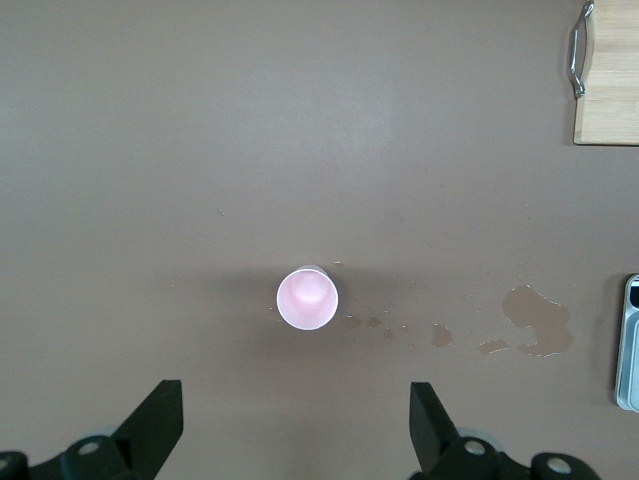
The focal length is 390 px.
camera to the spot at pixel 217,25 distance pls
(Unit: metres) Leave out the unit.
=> 0.505
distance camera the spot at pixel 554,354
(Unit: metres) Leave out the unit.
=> 0.567
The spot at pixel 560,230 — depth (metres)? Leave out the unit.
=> 0.541
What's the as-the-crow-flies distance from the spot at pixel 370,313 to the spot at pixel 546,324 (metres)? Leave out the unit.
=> 0.258
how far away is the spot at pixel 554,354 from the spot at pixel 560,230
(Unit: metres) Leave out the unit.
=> 0.184
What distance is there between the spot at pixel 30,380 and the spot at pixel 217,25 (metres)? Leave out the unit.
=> 0.581
